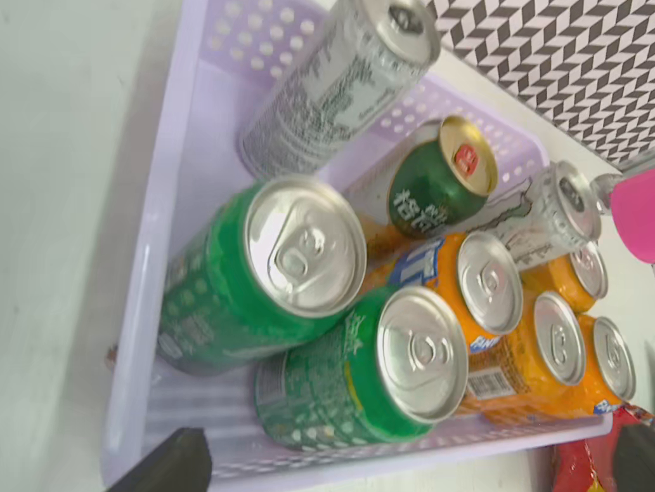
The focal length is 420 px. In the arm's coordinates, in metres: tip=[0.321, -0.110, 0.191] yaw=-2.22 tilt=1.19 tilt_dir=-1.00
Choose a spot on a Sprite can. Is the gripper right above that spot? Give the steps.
Sprite can: at (263, 280)
Where the gripper would land: (156, 466)
Gap right in the picture ≈ -0.011 m, ignoring height (the point only appears right of the landing spot because of the viewpoint)
Gap up in the picture ≈ 0.048 m
Picture right, in the arm's axes = (cos(yaw), sin(yaw)) = (cos(-2.22), sin(-2.22)) = (-0.605, -0.797)
Picture up, in the arm's axes = (-sin(yaw), cos(yaw)) = (0.797, -0.605)
Move = gap right × picture right + gap up × picture up = -0.011 × (-0.605, -0.797) + 0.048 × (0.797, -0.605) = (0.045, -0.020) m
New position = tip + move = (0.321, -0.110) + (0.045, -0.020) = (0.366, -0.130) m
Distance to move = √(0.045² + (-0.020)²) = 0.049 m
Lined up (within 0.02 m)? 0.049 ≥ 0.02, so no
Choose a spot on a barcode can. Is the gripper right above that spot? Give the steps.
Barcode can: at (377, 47)
Where the gripper would land: (156, 466)
Gap right in the picture ≈ 0.014 m
Gap up in the picture ≈ 0.155 m
Picture right, in the arm's axes = (cos(yaw), sin(yaw)) = (cos(-2.22), sin(-2.22)) = (-0.605, -0.797)
Picture up, in the arm's axes = (-sin(yaw), cos(yaw)) = (0.797, -0.605)
Move = gap right × picture right + gap up × picture up = 0.014 × (-0.605, -0.797) + 0.155 × (0.797, -0.605) = (0.115, -0.105) m
New position = tip + move = (0.321, -0.110) + (0.115, -0.105) = (0.436, -0.215) m
Distance to move = √(0.115² + (-0.105)²) = 0.156 m
Lined up (within 0.02 m)? 0.156 ≥ 0.02, so no
